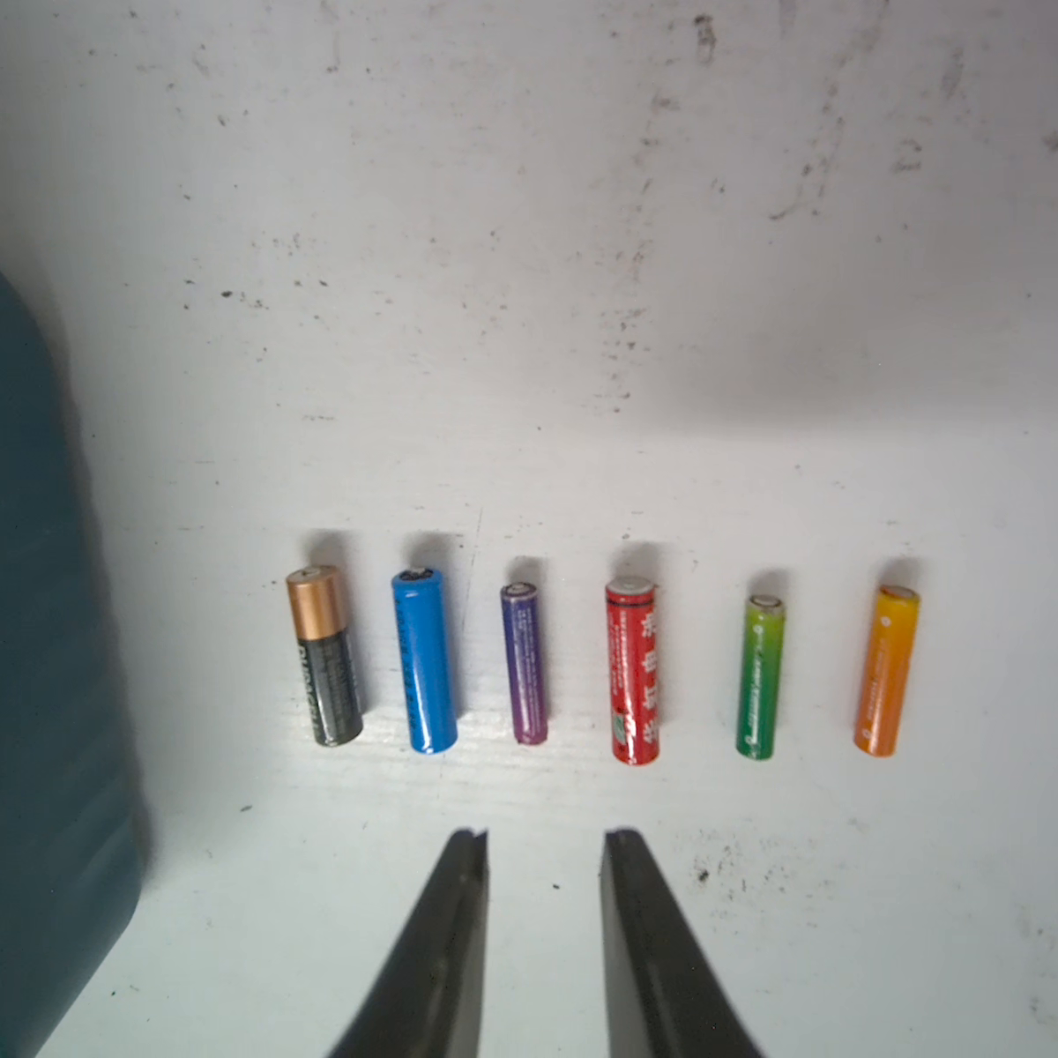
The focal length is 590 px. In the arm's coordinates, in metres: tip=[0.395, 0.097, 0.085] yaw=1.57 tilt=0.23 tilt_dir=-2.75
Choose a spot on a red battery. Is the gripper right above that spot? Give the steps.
Red battery: pixel (631, 622)
Going straight down, the gripper lands at: (556, 643)
Error right in the picture ≈ 0.020 m
Error up in the picture ≈ 0.012 m
Picture right, in the arm's axes = (cos(yaw), sin(yaw)) = (cos(1.57), sin(1.57)) = (0.001, 1.000)
Picture up, in the arm's axes = (-sin(yaw), cos(yaw)) = (-1.000, 0.001)
Move = error right * picture right + error up * picture up = 0.020 * (0.001, 1.000) + 0.012 * (-1.000, 0.001) = (-0.012, 0.020) m
Target = tip + move = (0.395, 0.097) + (-0.012, 0.020) = (0.383, 0.117) m
Distance to move = sqrt((-0.012)^2 + 0.020^2) = 0.023 m
Lined up (within 0.02 m)? 0.023 >= 0.02, so no
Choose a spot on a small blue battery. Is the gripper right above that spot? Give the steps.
Small blue battery: pixel (420, 604)
Going straight down, the gripper lands at: (556, 643)
Error right in the picture ≈ -0.036 m
Error up in the picture ≈ 0.014 m
Picture right, in the arm's axes = (cos(yaw), sin(yaw)) = (cos(1.57), sin(1.57)) = (0.001, 1.000)
Picture up, in the arm's axes = (-sin(yaw), cos(yaw)) = (-1.000, 0.001)
Move = error right * picture right + error up * picture up = -0.036 * (0.001, 1.000) + 0.014 * (-1.000, 0.001) = (-0.014, -0.036) m
Target = tip + move = (0.395, 0.097) + (-0.014, -0.036) = (0.381, 0.061) m
Distance to move = sqrt((-0.014)^2 + (-0.036)^2) = 0.039 m
Lined up (within 0.02 m)? 0.039 >= 0.02, so no
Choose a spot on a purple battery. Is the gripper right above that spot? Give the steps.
Purple battery: pixel (520, 597)
Going straight down, the gripper lands at: (556, 643)
Error right in the picture ≈ -0.010 m
Error up in the picture ≈ 0.016 m
Picture right, in the arm's axes = (cos(yaw), sin(yaw)) = (cos(1.57), sin(1.57)) = (0.001, 1.000)
Picture up, in the arm's axes = (-sin(yaw), cos(yaw)) = (-1.000, 0.001)
Move = error right * picture right + error up * picture up = -0.010 * (0.001, 1.000) + 0.016 * (-1.000, 0.001) = (-0.016, -0.010) m
Target = tip + move = (0.395, 0.097) + (-0.016, -0.010) = (0.379, 0.087) m
Distance to move = sqrt((-0.016)^2 + (-0.010)^2) = 0.019 m
Lined up (within 0.02 m)? 0.019 < 0.02, so yes
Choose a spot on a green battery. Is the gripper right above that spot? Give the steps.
Green battery: pixel (761, 648)
Going straight down, the gripper lands at: (556, 643)
Error right in the picture ≈ 0.054 m
Error up in the picture ≈ 0.005 m
Picture right, in the arm's axes = (cos(yaw), sin(yaw)) = (cos(1.57), sin(1.57)) = (0.001, 1.000)
Picture up, in the arm's axes = (-sin(yaw), cos(yaw)) = (-1.000, 0.001)
Move = error right * picture right + error up * picture up = 0.054 * (0.001, 1.000) + 0.005 * (-1.000, 0.001) = (-0.005, 0.054) m
Target = tip + move = (0.395, 0.097) + (-0.005, 0.054) = (0.390, 0.151) m
Distance to move = sqrt((-0.005)^2 + 0.054^2) = 0.054 m
Lined up (within 0.02 m)? 0.054 >= 0.02, so no
